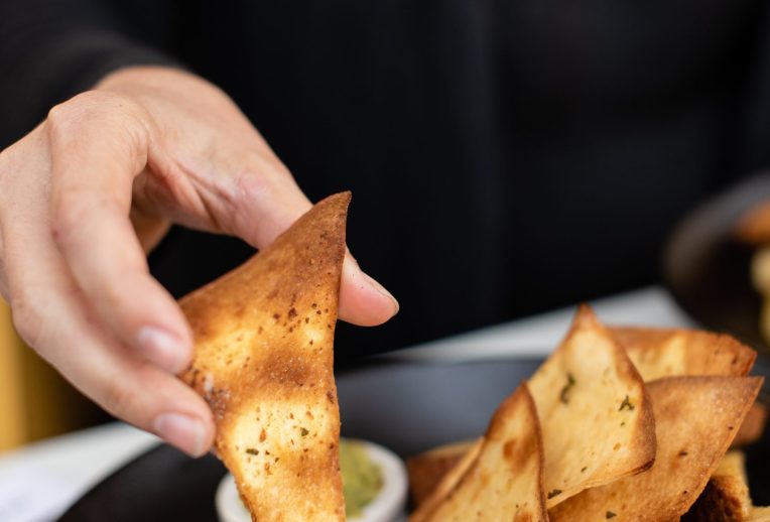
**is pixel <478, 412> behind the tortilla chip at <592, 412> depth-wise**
yes

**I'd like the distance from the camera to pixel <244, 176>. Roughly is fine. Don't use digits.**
forty centimetres

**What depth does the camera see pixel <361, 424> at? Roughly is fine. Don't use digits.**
fifty-one centimetres

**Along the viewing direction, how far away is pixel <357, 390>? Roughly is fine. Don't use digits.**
fifty-one centimetres

